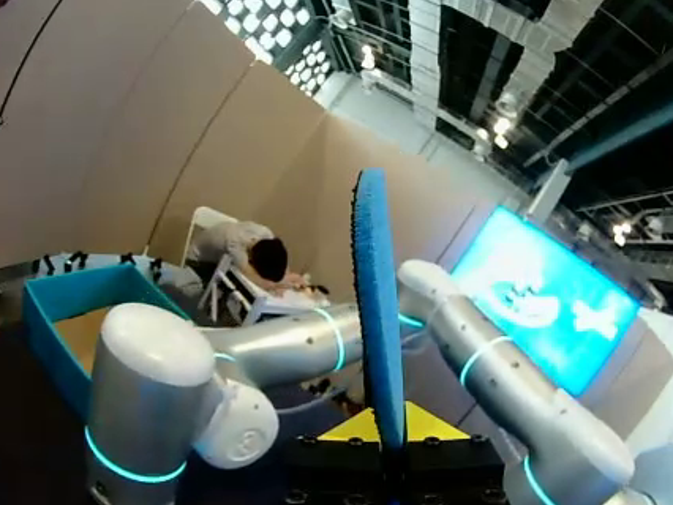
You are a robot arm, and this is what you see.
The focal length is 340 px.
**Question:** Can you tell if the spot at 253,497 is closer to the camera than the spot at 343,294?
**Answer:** Yes

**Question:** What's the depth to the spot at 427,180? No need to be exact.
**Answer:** I'd estimate 228 cm.

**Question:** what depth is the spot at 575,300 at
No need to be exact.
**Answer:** 144 cm.

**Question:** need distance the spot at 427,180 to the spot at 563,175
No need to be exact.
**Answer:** They're about 573 cm apart.

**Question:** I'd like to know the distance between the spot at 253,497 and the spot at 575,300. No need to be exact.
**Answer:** Just about 173 cm.

